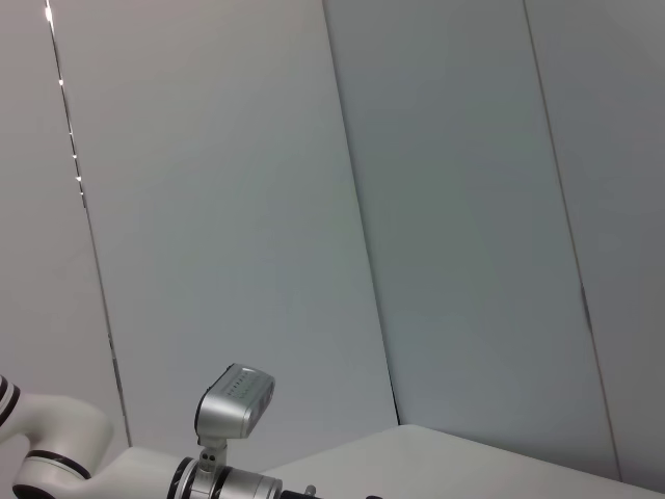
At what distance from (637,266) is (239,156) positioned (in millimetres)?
551

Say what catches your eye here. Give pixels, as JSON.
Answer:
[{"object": "white arm segment", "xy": [135, 475]}]

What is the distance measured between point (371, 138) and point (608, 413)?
50.3 cm

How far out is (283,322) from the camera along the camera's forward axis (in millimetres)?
931

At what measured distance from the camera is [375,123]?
940mm

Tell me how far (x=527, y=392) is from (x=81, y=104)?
0.671 meters

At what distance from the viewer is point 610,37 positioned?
599mm

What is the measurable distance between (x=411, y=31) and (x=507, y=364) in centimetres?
45.1

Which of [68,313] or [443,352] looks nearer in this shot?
[68,313]

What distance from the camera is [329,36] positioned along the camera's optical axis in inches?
39.75

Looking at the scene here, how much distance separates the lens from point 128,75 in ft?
2.799

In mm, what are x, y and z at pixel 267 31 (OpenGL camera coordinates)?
(-109, 331, -956)

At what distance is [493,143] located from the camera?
0.750 meters

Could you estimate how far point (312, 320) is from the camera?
0.954m

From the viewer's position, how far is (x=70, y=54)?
0.820 meters

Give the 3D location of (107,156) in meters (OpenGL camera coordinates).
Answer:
(-0.305, 0.124, -0.833)

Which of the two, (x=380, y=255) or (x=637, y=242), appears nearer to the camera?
(x=637, y=242)

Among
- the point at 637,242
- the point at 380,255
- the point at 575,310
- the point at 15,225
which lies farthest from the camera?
the point at 380,255
